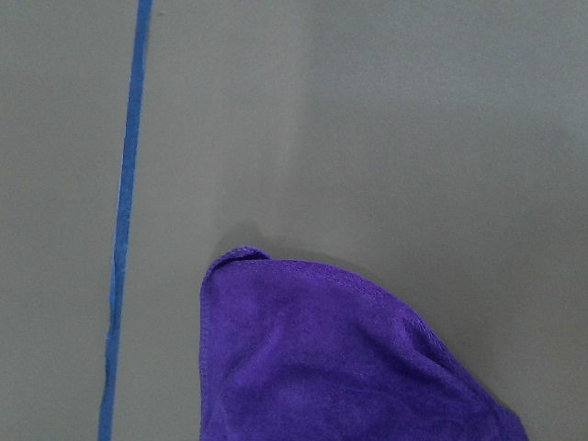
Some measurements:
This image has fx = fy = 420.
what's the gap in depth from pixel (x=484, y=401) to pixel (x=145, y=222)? 2.0 inches.
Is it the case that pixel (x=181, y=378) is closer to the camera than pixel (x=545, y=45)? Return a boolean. False
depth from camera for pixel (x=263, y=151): 10.2 inches.
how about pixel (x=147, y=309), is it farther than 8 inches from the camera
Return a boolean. True
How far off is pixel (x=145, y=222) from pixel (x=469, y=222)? 7.9 inches.
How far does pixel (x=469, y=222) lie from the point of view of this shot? 9.3 inches.
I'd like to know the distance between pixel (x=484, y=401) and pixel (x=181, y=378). 7.3 inches.
